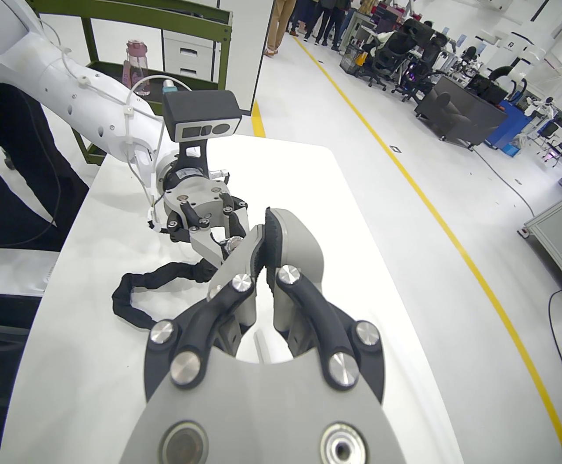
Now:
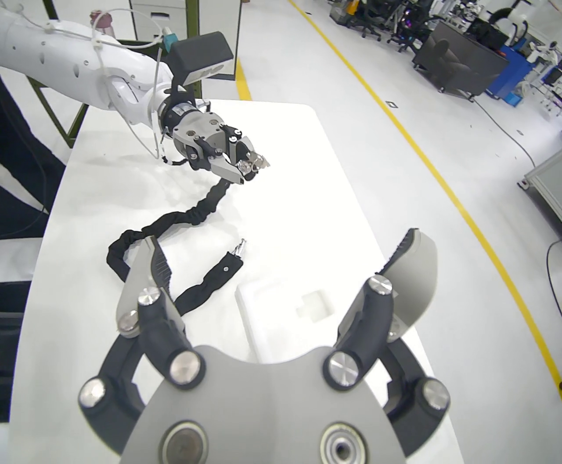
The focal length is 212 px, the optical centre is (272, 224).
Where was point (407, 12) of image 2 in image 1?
[411, 66]
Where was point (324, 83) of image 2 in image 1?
[333, 125]
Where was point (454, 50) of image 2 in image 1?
[455, 102]
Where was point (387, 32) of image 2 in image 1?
[391, 83]
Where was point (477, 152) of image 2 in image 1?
[477, 198]
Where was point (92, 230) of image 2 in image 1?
[110, 253]
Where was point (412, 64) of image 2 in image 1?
[414, 113]
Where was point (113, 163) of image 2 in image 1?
[138, 186]
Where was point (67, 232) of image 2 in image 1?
[84, 253]
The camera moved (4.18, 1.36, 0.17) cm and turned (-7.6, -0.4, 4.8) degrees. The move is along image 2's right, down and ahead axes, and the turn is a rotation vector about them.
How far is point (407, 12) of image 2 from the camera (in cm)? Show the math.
Same point in image 1: (411, 66)
Lens distortion: too large to triangulate
Depth ~ 353.2 cm
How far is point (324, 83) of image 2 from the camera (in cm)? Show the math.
Same point in image 1: (333, 125)
Lens distortion: small
Corrected for the turn = (333, 125) rotated by (7.6, 0.4, -4.8) degrees = (329, 83)
Shift in x = 329 - 324 = 5 px, too small to triangulate
Depth ~ 213.2 cm
